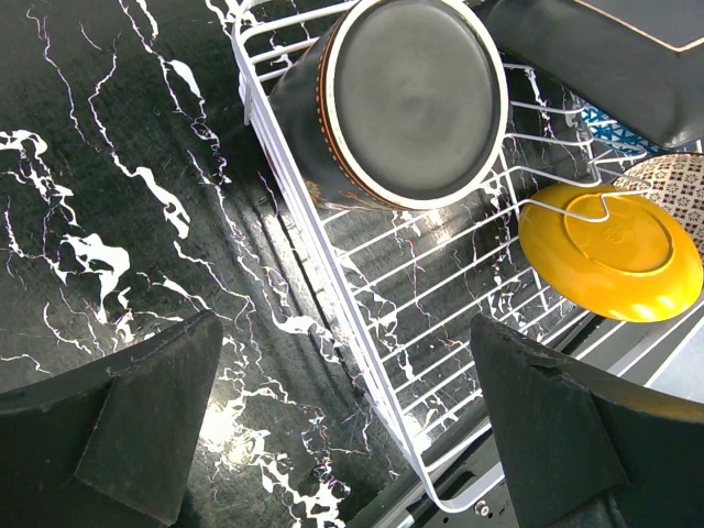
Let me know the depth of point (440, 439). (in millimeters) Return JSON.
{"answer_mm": 402}
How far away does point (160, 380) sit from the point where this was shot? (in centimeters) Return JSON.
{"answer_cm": 9.9}
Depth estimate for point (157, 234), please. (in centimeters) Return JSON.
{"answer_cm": 28.2}
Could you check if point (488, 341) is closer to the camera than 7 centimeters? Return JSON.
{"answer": false}
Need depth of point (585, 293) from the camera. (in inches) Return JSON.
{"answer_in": 12.8}
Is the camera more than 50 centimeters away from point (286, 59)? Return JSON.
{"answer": false}
